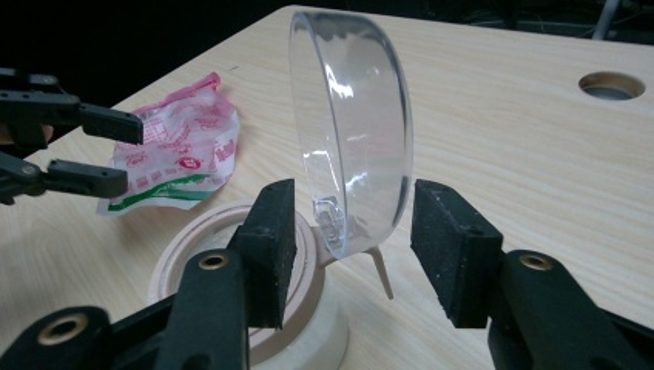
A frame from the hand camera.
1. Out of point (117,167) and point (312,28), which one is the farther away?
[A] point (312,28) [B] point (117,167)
[B] point (117,167)
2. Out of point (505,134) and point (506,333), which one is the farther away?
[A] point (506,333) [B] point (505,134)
[B] point (505,134)
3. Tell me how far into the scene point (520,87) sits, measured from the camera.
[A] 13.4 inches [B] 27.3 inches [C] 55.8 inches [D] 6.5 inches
[A] 13.4 inches
